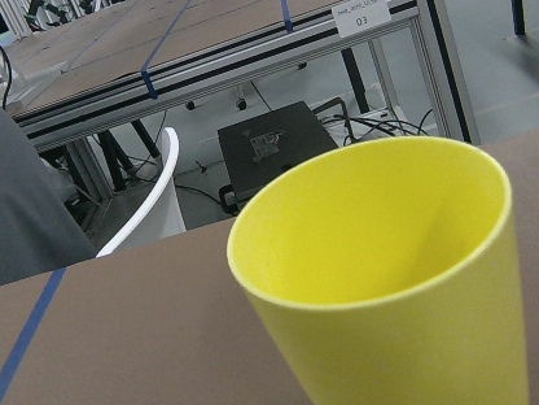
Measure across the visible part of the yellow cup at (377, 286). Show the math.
True span ≈ 6.8 cm
Endpoints: (248, 296), (519, 276)
Span in the image = sqrt((519 - 248)^2 + (296 - 276)^2) = 272 px
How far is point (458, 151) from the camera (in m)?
0.18
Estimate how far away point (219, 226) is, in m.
0.37
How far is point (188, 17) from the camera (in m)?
1.30
